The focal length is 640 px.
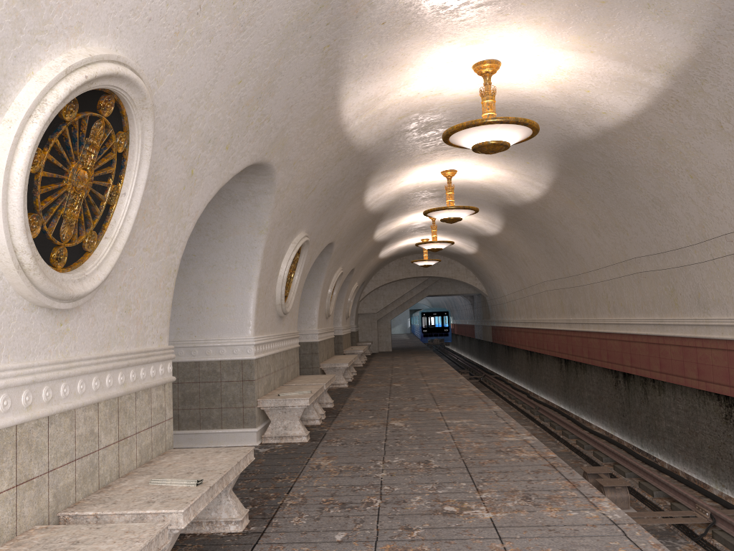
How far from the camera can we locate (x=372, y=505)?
468 cm

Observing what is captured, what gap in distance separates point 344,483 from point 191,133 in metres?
3.09

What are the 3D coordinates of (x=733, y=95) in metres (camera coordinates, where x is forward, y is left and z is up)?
(5.66, -3.26, 1.60)

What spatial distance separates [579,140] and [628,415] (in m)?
5.43

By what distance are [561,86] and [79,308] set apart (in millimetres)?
5773

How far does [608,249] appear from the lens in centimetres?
1083

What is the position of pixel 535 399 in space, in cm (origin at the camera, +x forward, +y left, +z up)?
(1738, -461, -340)

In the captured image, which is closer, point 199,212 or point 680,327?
point 199,212

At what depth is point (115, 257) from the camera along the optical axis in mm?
3416

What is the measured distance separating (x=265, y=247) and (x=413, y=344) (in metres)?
28.7

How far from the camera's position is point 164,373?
447 centimetres

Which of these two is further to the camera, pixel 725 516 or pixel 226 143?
pixel 725 516

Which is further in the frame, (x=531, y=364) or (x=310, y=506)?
(x=531, y=364)

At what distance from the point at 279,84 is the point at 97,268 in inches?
90.0

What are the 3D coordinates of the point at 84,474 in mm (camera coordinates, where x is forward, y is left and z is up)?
(3290, 1460, -1030)

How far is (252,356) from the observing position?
287 inches

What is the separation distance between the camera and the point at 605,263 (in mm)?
11278

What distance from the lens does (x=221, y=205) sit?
678 centimetres

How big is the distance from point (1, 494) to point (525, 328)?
18.1m

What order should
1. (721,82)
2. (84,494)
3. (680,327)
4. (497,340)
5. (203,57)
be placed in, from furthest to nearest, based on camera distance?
(497,340)
(680,327)
(721,82)
(203,57)
(84,494)

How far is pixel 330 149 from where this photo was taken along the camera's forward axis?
732 centimetres

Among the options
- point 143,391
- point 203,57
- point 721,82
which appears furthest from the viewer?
point 721,82

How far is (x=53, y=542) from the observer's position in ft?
8.51
